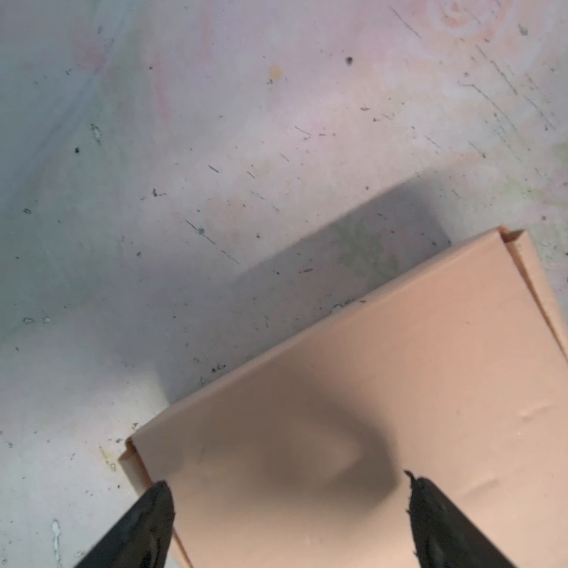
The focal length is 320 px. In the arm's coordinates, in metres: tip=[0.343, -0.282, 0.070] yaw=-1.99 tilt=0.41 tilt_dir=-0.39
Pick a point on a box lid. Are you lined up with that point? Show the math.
Box lid: pixel (388, 384)
Going straight down, the gripper lands at: (291, 478)
Offset right in the picture: about 0.031 m
Offset up in the picture: about 0.027 m
Picture right, in the arm's axes = (cos(yaw), sin(yaw)) = (cos(-1.99), sin(-1.99)) = (-0.407, -0.913)
Picture up, in the arm's axes = (-sin(yaw), cos(yaw)) = (0.913, -0.407)
Move = offset right * picture right + offset up * picture up = 0.031 * (-0.407, -0.913) + 0.027 * (0.913, -0.407) = (0.012, -0.039) m
New position = tip + move = (0.343, -0.282) + (0.012, -0.039) = (0.355, -0.321) m
Length of the move = sqrt(0.012^2 + (-0.039)^2) = 0.041 m
Lined up (within 0.02 m)? 0.041 >= 0.02, so no
